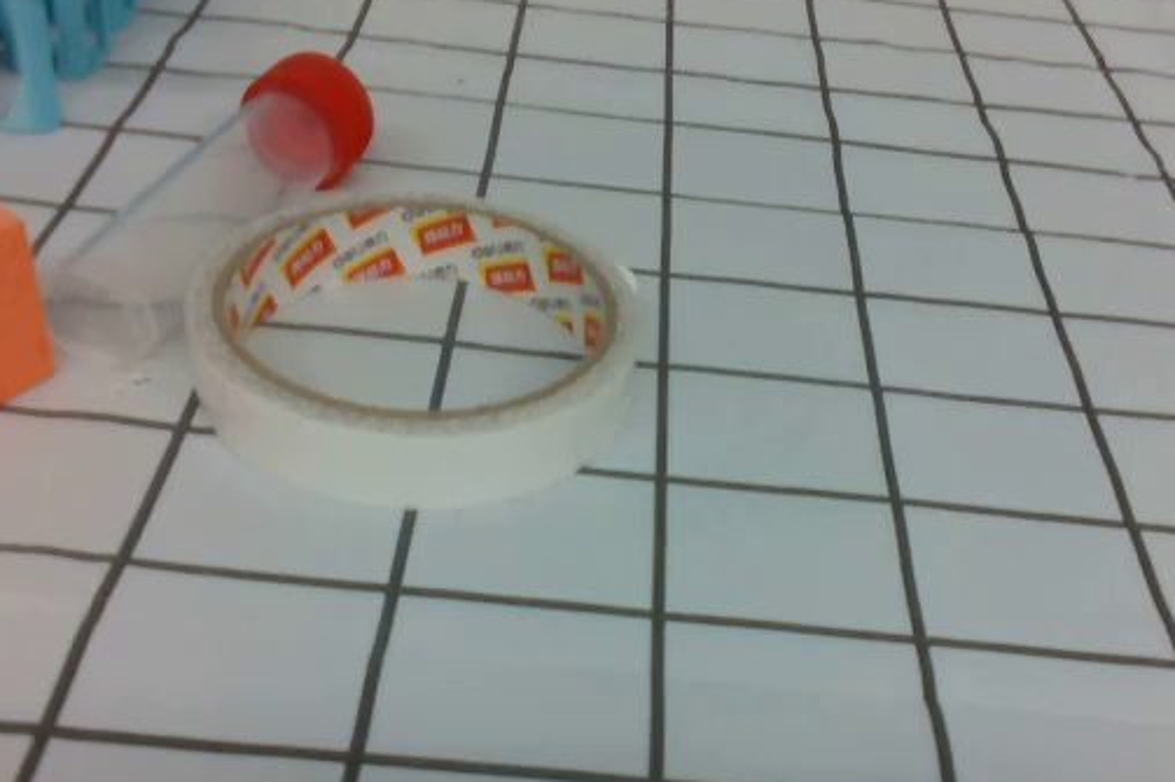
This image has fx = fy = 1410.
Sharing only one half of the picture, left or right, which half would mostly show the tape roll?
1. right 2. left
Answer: 2.
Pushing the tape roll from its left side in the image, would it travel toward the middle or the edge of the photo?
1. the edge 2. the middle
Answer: 2.
